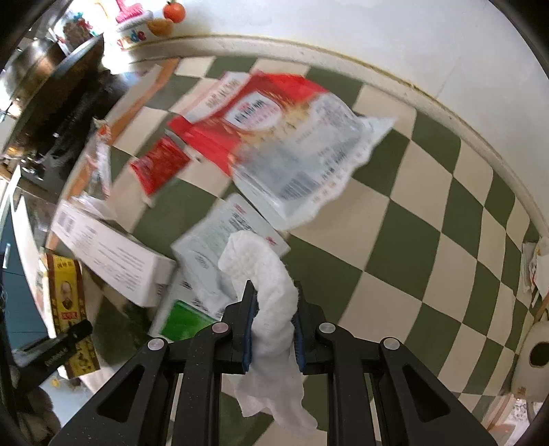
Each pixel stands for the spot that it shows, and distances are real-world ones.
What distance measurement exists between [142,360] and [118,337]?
6.99 inches

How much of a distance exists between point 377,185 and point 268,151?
0.373 ft

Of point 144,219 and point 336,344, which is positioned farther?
point 144,219

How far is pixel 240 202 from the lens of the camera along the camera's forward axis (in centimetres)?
19.6

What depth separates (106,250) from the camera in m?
0.155

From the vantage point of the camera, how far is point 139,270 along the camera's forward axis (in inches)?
5.86

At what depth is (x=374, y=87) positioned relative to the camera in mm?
211

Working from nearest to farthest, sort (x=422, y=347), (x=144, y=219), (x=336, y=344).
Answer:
(x=336, y=344)
(x=422, y=347)
(x=144, y=219)

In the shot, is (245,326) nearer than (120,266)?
Yes

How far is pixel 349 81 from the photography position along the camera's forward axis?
0.716ft

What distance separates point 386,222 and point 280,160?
11.8cm

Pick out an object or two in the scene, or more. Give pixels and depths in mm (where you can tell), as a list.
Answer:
- wok (51,82)
- white wall (377,34)
- crumpled white paper towel (264,274): 102 mm

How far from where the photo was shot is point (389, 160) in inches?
7.71

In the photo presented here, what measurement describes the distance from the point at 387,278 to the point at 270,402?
143 millimetres

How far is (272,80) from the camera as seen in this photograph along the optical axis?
0.725 ft

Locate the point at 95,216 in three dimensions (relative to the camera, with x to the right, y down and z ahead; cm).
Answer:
(-19.8, -1.7, 17.0)

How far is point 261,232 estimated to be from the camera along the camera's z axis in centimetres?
18.7

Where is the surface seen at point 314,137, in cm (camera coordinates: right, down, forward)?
(3.9, -9.5, 19.3)
